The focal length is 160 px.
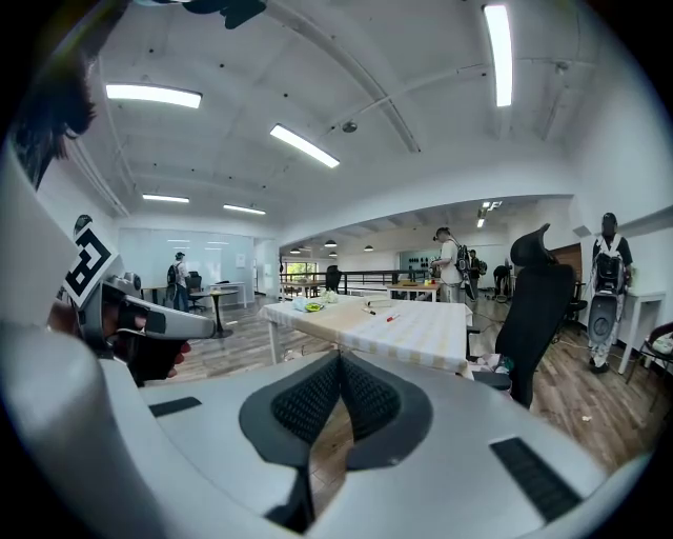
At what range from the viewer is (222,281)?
4541 mm

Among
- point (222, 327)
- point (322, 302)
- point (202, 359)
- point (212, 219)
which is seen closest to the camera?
point (322, 302)

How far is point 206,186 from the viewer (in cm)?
366.3

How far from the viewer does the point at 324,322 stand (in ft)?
2.485

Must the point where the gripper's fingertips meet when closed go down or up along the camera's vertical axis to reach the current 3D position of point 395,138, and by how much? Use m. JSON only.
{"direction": "up", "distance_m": 2.927}

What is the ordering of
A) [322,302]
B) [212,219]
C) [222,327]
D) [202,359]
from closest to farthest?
[322,302]
[202,359]
[222,327]
[212,219]

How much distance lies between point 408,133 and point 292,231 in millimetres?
4688

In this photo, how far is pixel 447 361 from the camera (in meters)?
0.354

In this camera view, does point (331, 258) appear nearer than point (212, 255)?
No

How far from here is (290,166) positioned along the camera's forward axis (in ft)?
12.268

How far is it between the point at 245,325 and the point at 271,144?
4122 millimetres

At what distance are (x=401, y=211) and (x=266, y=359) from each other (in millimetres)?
3653

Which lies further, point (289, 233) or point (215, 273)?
point (289, 233)

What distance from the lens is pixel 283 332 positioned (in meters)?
2.726

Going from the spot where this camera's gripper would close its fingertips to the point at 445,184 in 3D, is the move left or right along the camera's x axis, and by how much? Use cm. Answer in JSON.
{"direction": "right", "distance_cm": 208.8}

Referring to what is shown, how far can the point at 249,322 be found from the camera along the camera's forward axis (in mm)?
3288

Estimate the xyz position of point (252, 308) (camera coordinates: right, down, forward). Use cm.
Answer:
(-275.6, 113.9, 463.2)

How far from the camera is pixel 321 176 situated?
4.197 meters

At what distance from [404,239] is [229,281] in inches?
245.32

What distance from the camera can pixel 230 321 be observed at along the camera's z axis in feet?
10.707

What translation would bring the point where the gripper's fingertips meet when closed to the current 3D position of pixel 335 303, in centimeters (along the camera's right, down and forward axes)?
(-2.1, 19.2, 115.0)

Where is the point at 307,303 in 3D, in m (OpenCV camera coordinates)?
(-0.212, 0.203, 1.033)

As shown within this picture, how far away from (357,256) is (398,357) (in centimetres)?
557.8

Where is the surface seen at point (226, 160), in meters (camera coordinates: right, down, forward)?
(-2.917, -2.913, 3.077)

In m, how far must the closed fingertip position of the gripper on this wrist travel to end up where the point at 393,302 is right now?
1.201

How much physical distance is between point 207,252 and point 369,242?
5.634 meters

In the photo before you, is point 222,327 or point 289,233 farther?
point 289,233
